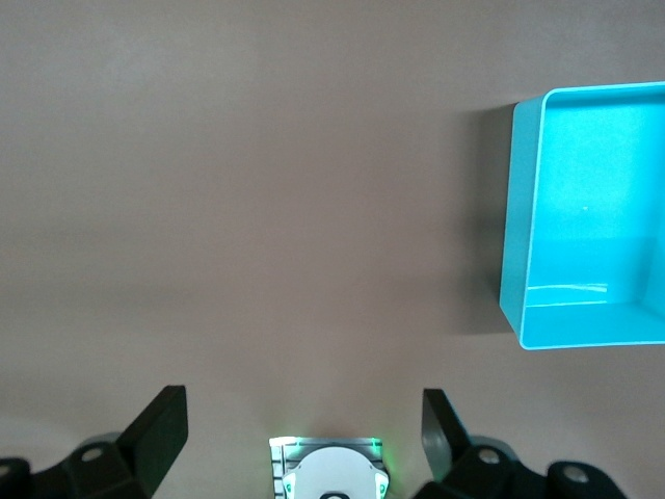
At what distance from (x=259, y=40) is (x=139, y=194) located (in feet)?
0.883

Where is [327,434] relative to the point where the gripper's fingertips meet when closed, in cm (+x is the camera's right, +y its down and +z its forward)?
(-0.2, 26.1, 53.9)

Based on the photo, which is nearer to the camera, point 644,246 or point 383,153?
point 383,153

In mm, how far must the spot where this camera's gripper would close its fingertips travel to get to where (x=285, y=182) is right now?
433

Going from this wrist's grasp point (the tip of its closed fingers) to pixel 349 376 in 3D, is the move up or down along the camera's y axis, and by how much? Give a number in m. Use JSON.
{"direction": "down", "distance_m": 0.148}

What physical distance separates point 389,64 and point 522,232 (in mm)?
278

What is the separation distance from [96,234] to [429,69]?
524 mm

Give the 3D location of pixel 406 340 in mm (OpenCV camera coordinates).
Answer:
(114, 142, 642)

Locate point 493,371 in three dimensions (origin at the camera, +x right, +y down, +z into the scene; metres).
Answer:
(0.260, 0.199, 0.660)

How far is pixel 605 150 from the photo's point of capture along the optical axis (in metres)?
0.548

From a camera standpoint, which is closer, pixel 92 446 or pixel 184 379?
pixel 92 446

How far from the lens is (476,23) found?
50.0cm

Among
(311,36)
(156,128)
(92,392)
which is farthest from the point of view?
(92,392)

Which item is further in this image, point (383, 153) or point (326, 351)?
point (326, 351)

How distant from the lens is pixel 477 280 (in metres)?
0.609

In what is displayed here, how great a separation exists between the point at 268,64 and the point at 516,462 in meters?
0.524

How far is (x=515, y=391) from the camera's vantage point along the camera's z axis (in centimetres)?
67.1

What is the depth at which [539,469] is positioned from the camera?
28.45 inches

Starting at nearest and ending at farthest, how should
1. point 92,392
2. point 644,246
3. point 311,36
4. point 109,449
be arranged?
point 109,449 → point 311,36 → point 644,246 → point 92,392

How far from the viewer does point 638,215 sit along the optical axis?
0.577 metres

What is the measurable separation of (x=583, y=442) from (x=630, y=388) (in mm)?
127

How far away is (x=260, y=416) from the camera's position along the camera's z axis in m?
0.691

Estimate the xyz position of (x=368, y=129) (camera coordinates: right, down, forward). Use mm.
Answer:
(45, -164, 541)

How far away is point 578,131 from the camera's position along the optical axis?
540mm

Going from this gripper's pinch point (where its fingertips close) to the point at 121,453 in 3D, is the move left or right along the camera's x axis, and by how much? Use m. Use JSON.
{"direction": "left", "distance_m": 0.049}

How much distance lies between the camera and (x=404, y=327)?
0.635 metres

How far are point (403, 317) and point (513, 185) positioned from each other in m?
0.251
